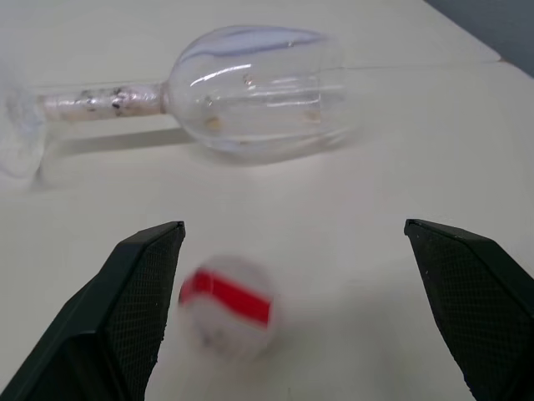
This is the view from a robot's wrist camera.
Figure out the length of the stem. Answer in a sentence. It's 8 cm long.
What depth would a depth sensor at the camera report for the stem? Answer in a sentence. It's roughly 20 cm from the lens.
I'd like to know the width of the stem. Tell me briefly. About 2 cm across.
